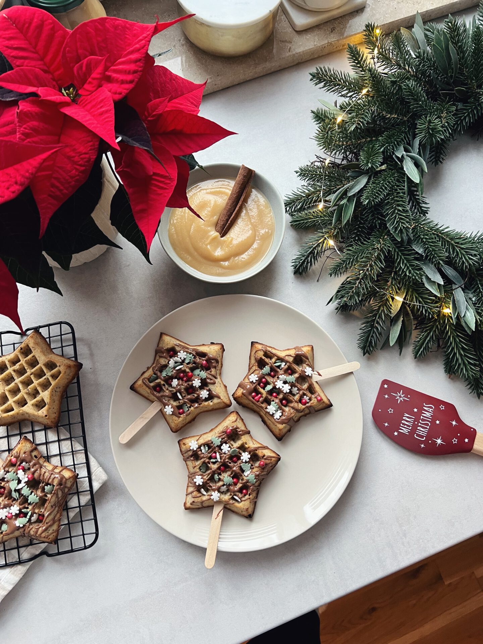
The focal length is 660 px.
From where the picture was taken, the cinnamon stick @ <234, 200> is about 708mm away.
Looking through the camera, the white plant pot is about 636mm away.
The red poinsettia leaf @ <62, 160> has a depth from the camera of 463mm.
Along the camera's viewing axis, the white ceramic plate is 718mm out.
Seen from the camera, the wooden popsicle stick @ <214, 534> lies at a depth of 689mm.
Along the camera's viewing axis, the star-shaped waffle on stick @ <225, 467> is 702mm out.
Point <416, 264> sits 699mm from the camera.
